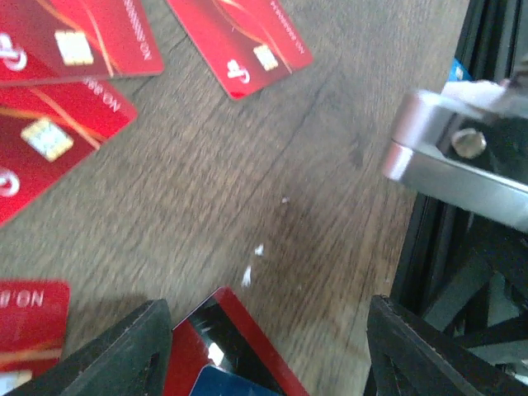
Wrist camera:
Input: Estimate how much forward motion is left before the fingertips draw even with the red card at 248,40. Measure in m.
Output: 0.083m
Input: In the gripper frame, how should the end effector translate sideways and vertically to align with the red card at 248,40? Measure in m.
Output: left by 0.009m; up by 0.076m
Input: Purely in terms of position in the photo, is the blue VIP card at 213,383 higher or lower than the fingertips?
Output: lower
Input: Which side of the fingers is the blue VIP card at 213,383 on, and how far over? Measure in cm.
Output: left by 1.8cm
